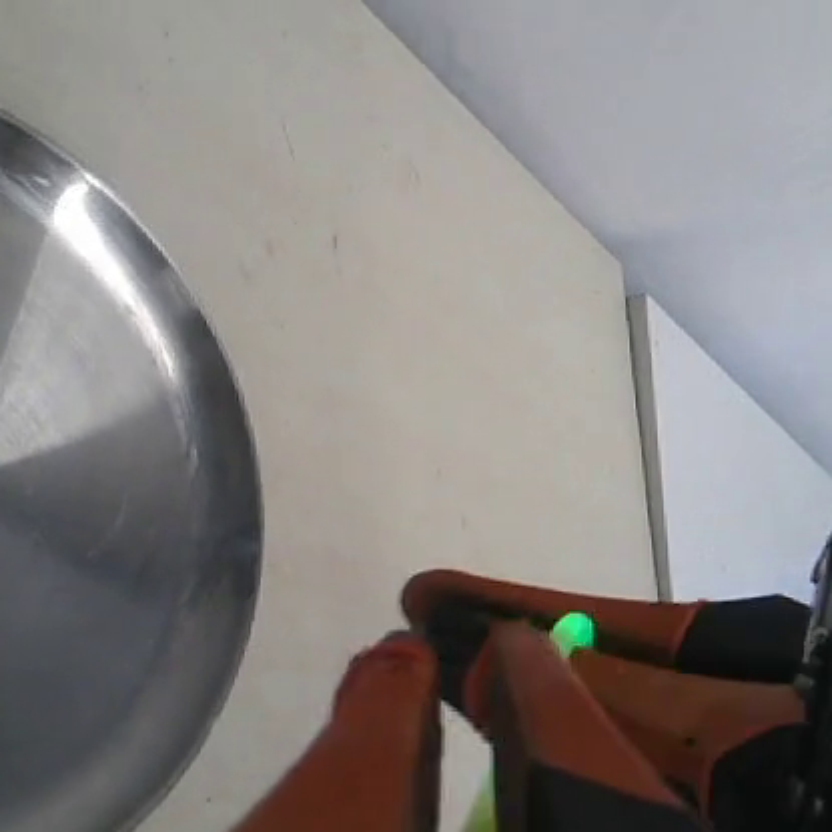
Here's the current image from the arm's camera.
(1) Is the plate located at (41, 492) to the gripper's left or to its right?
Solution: Hmm, left.
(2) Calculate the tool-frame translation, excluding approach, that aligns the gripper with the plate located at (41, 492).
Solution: Move the gripper 13.7 cm to the left and 6.0 cm down.
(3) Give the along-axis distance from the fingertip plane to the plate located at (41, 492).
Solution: I'd say 19.8 cm.
